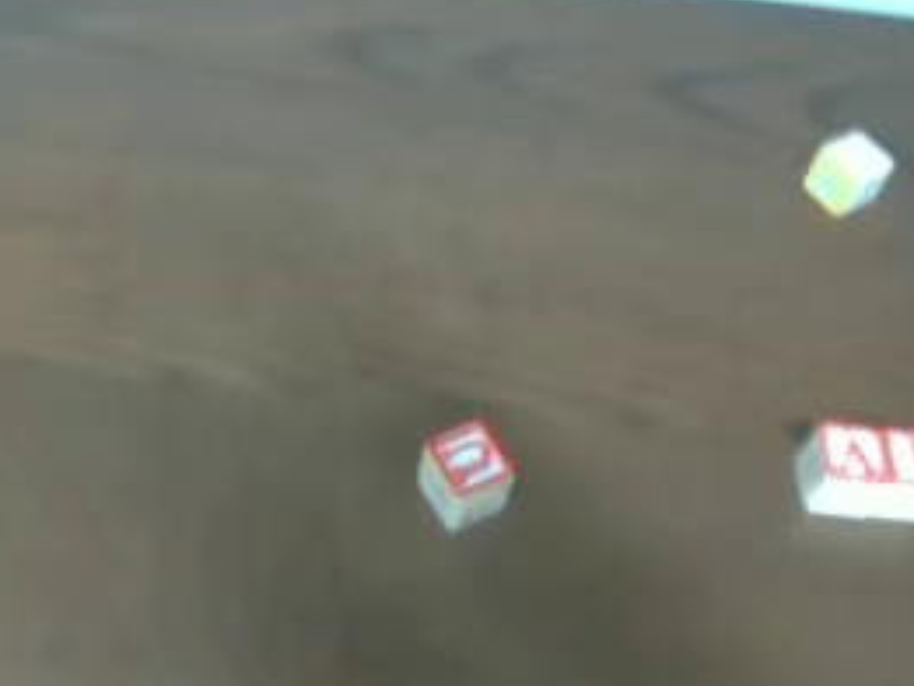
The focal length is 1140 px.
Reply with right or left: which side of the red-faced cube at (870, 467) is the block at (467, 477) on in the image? Left
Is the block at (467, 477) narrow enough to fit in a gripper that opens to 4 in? Yes
